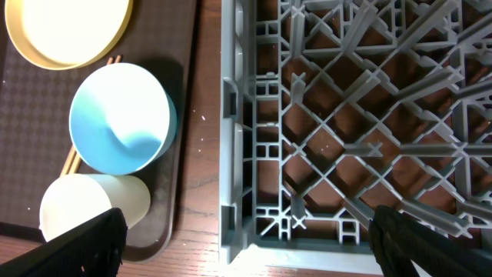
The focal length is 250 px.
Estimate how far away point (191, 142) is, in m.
0.299
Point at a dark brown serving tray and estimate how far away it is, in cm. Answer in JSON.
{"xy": [38, 89], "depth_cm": 33.8}
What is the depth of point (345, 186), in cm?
26.5
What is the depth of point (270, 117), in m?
0.276
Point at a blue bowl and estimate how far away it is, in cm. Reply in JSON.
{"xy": [124, 118], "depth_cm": 30.9}
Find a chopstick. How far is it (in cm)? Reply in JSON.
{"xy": [72, 162], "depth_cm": 32.2}
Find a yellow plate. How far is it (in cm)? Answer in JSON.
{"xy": [65, 31], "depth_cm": 33.3}
